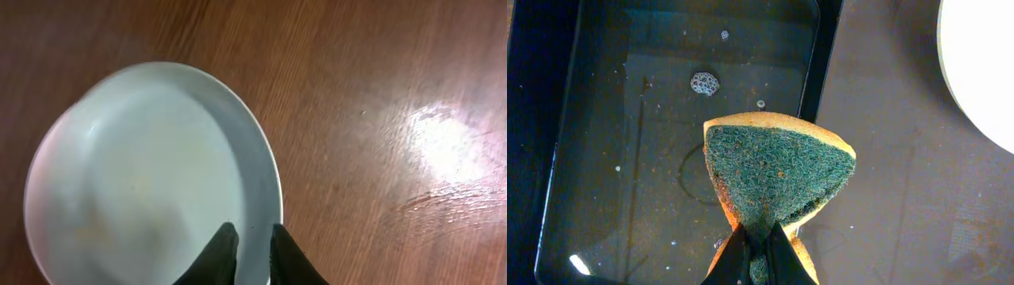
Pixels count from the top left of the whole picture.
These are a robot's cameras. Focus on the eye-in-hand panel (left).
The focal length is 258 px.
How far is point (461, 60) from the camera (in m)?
0.215
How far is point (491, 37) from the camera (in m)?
0.216
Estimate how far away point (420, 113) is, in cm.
21.2
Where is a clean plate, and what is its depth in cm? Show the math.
Location: (142, 182)
Edges: (28, 173), (277, 173)
Size in pixels = 277 − 28 = 249 px
Real size ≈ 20.0 cm
Distance = focal length × real size / size in pixels = 258 × 20.0 / 249 = 20.7 cm
